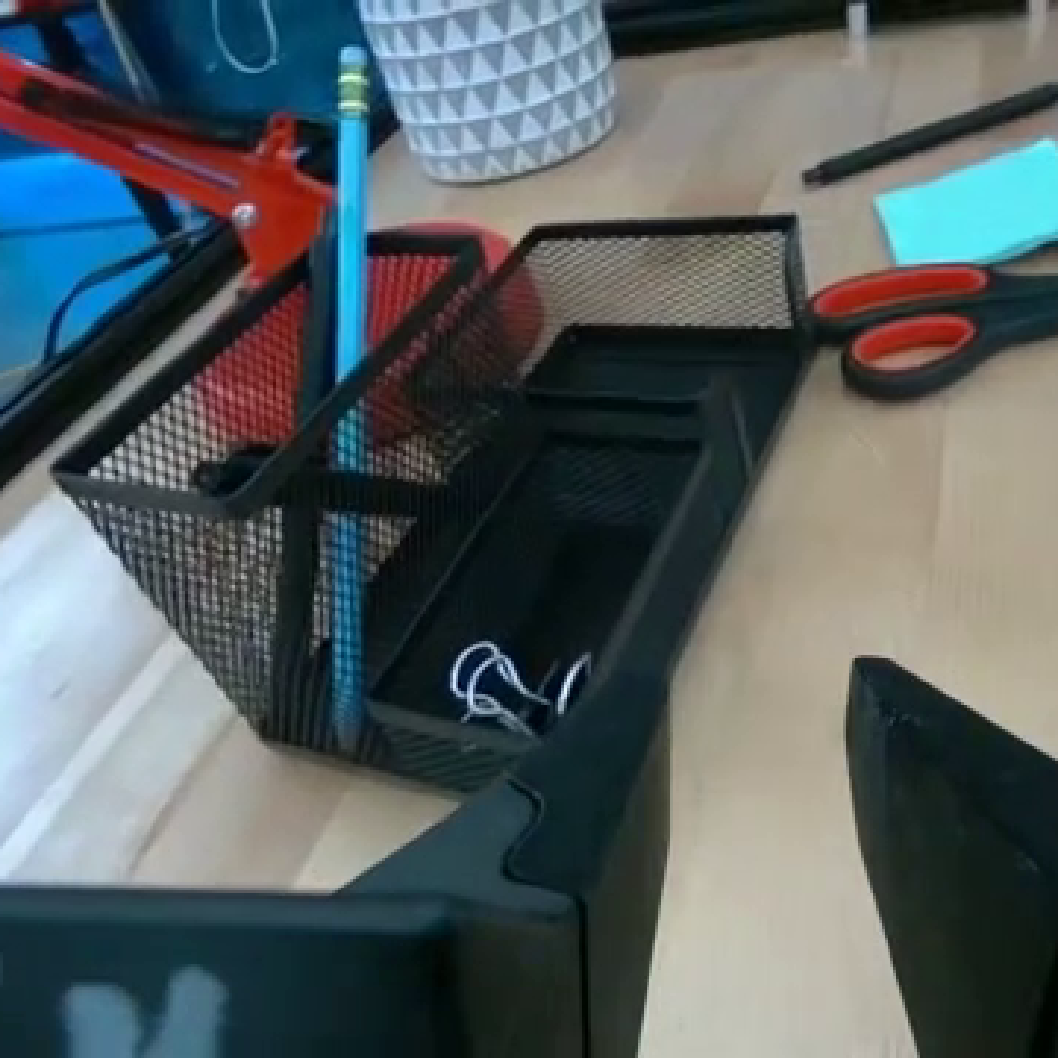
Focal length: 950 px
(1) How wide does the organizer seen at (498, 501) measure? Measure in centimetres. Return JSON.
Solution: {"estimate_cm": 13.3}
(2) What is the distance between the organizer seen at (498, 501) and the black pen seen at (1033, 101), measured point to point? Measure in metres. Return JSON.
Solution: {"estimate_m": 0.362}
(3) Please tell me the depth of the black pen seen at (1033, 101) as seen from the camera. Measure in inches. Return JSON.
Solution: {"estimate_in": 18.1}
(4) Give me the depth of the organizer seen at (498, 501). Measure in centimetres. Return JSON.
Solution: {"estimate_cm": 26.6}
